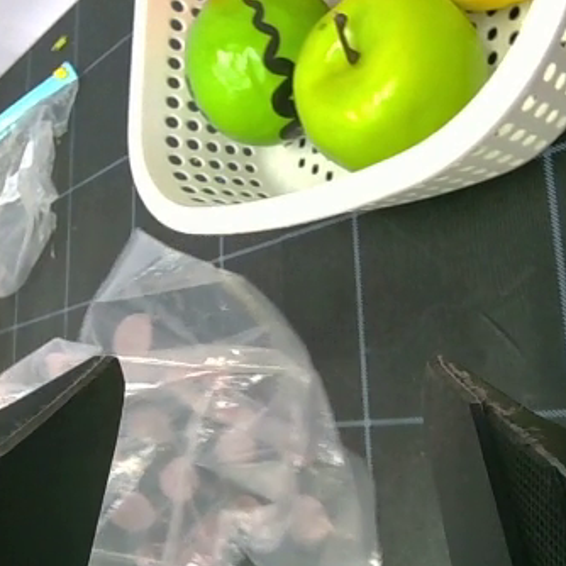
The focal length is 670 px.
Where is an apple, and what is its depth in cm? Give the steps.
Position in the image: (390, 65)
Edges: (308, 137), (456, 8)
Size in the image = sqrt((456 - 308)^2 + (137 - 8)^2) = 196 px
Physical size ≈ 7.5 cm
Distance = focal length * physical size / size in the image = 670 * 7.5 / 196 = 25.6 cm
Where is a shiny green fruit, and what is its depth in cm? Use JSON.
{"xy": [248, 36], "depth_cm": 30.4}
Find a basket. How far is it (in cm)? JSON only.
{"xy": [205, 183], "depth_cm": 35.1}
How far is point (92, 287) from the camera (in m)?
0.538
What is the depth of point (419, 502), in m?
0.300
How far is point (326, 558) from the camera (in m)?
0.326
